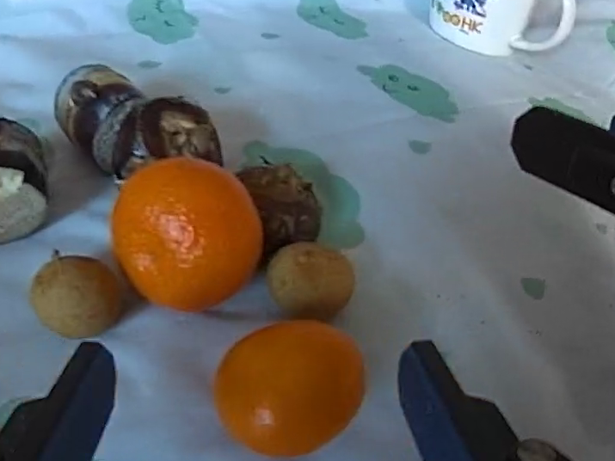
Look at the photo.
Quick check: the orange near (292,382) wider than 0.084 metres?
No.
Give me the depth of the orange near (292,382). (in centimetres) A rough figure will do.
12
